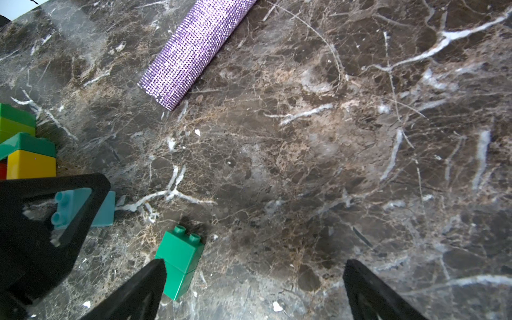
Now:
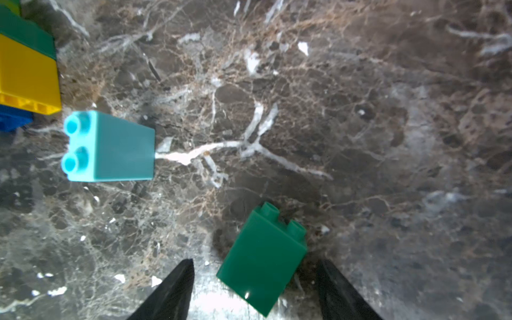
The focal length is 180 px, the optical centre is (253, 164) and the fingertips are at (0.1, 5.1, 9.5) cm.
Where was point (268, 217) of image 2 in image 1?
[177, 234]
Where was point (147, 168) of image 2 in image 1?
[109, 217]
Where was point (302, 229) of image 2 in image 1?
[197, 238]
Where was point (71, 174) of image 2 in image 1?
[56, 224]
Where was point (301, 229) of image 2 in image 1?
[196, 238]
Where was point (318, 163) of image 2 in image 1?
[209, 196]
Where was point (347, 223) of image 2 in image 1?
[227, 230]
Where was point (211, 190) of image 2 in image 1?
[149, 225]
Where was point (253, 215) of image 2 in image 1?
[166, 234]
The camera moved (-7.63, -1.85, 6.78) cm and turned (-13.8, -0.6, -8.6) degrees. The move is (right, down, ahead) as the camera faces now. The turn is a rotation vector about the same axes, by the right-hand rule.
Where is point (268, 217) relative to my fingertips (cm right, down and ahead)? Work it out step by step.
In image 1: (177, 234)
Lens distortion: small
Corrected for the turn = (177, 234) rotated by (13.8, 0.6, 8.6) degrees = (177, 176)
Parallax in x = 177 − 268 = -91 px
Pixels from centre = 177 − 253 = -76 px
Depth = (focal length × move right − pixels from centre × move ahead) / parallax = (180 × (-7.63) − (-76) × 6.78) / (-91) = (-1373.4 − (-515.28)) / (-91) = -858.12 / (-91) = 9.4 cm
Right of the camera ≈ 0.8 cm
Down from the camera ≈ 2.6 cm
From the fingertips = (right, down, depth) − fingertips = (0.8, 2.6, 9.4) − (0.1, 5.1, 9.5) = (0.7, -2.5, -0.1) cm
Would the fingertips close on that exact spot? no
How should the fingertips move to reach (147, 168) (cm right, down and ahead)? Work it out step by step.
In image 1: (109, 217)
Lens distortion: small
Corrected for the turn = (109, 217) rotated by (13.8, 0.6, 8.6) degrees = (113, 151)
Parallax in x = 113 − 147 = -34 px
Pixels from centre = 113 − 253 = -140 px
Depth = (focal length × move right − pixels from centre × move ahead) / parallax = (180 × (-7.63) − (-140) × 6.78) / (-34) = (-1373.4 − (-949.2)) / (-34) = -424.2 / (-34) = 12.5 cm
Right of the camera = (x − centre x) × depth / focal length = (147 − 253) × 12.5 / 180 = -7.4 cm
Down from the camera = (y − centre y) × depth / focal length = (168 − 164) × 12.5 / 180 = 0.3 cm
From the fingertips = (right, down, depth) − fingertips = (-7.4, 0.3, 12.5) − (0.1, 5.1, 9.5) = (-7.5, -4.8, 3.0) cm
Would the fingertips close on that exact spot? no
